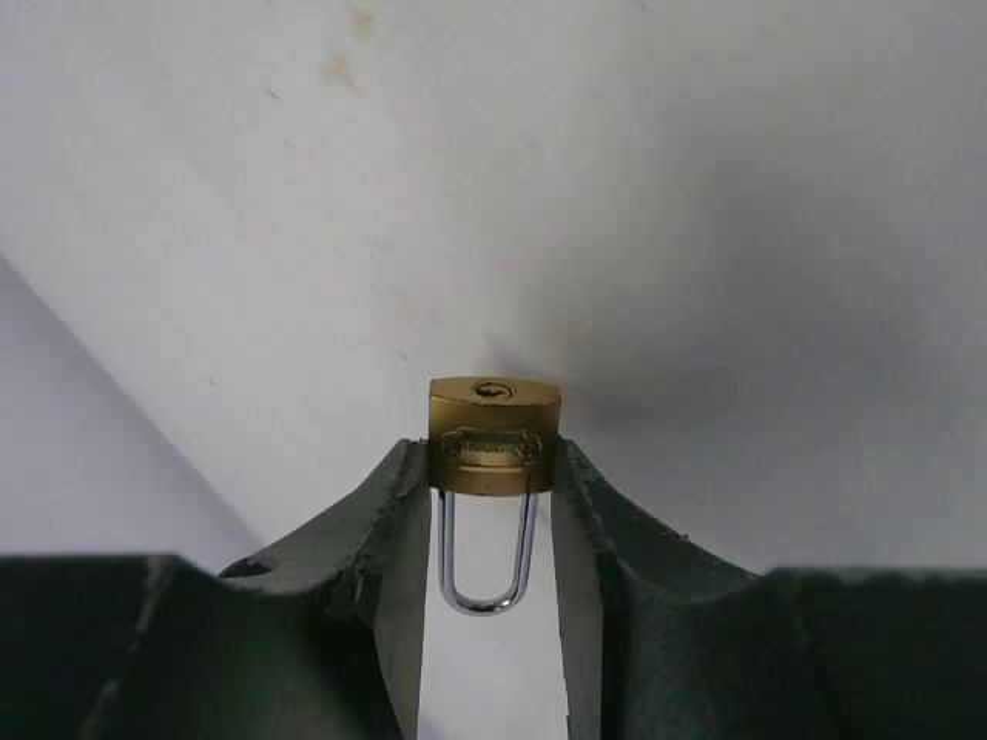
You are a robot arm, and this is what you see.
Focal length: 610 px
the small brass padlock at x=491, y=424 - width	2.8cm
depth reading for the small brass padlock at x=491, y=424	13.0cm
